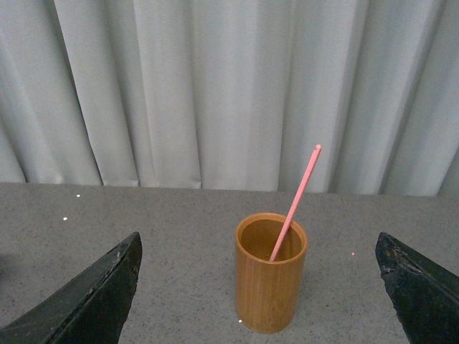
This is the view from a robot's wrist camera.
Aligning the claw with the holder located at column 270, row 287 in the gripper frame takes 3.6 cm to the right and 19.1 cm down.
Depth-wise, along the approach, the holder located at column 270, row 287 lies in front of the fingers by 13.2 cm.
